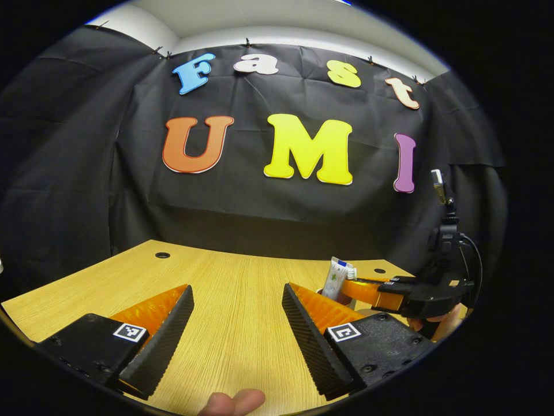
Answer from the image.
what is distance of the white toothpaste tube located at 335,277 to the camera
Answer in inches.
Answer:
11.0
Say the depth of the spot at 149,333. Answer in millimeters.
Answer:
55
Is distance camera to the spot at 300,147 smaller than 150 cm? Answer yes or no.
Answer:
yes
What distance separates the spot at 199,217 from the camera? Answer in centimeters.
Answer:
64.5
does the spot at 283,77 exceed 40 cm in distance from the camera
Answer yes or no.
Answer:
yes
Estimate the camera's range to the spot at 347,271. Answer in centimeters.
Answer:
26.2
